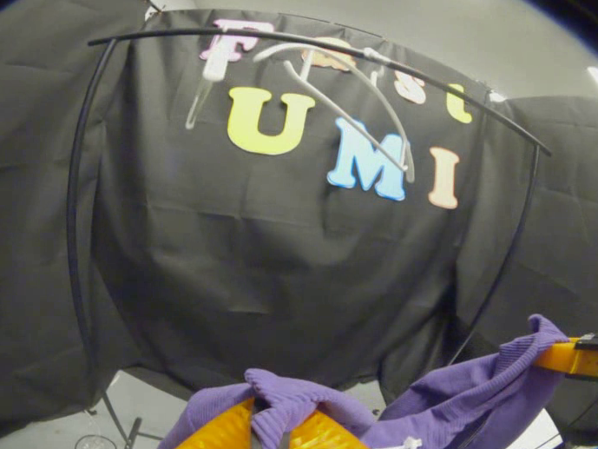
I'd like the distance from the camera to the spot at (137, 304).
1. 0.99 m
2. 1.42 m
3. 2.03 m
1. 0.99 m
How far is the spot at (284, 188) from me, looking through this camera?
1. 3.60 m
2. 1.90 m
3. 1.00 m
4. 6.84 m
3. 1.00 m
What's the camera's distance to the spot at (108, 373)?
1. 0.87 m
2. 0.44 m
1. 0.87 m
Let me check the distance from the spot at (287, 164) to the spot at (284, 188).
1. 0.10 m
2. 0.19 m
1. 0.10 m
